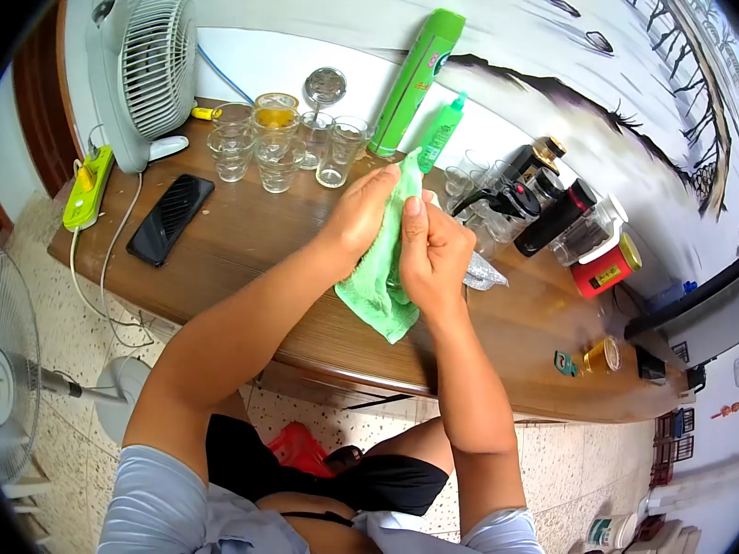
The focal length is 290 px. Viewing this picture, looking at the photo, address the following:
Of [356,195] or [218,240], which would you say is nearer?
[356,195]

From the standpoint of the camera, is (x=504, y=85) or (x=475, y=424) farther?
(x=504, y=85)

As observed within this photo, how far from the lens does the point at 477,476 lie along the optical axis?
0.276m

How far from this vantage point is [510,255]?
546mm

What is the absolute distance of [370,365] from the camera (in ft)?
1.143

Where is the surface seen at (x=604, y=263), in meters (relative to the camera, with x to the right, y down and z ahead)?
(0.561, -0.036, 0.509)

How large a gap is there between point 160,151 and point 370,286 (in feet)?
1.440

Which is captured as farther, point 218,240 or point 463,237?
point 218,240

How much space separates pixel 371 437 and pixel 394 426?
11.5cm

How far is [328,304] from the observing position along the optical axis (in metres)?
0.371

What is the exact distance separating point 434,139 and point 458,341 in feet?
1.319

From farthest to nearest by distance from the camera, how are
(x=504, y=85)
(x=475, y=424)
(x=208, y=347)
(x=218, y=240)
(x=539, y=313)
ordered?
(x=539, y=313) > (x=504, y=85) > (x=218, y=240) > (x=475, y=424) > (x=208, y=347)

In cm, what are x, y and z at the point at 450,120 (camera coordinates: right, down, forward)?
(15.0, -29.9, 46.4)

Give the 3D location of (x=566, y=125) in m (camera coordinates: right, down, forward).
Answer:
(0.414, -0.329, 0.431)

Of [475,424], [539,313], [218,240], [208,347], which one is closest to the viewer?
[208,347]

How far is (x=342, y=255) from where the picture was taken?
0.279 metres

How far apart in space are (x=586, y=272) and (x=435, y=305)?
551 millimetres

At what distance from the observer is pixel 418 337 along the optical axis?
38.8 cm

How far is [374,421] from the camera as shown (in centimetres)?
106.6

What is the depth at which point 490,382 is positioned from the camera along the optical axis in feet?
0.998

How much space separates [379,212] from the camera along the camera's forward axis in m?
0.279

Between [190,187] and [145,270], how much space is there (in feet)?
0.772

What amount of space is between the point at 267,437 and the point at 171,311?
808mm
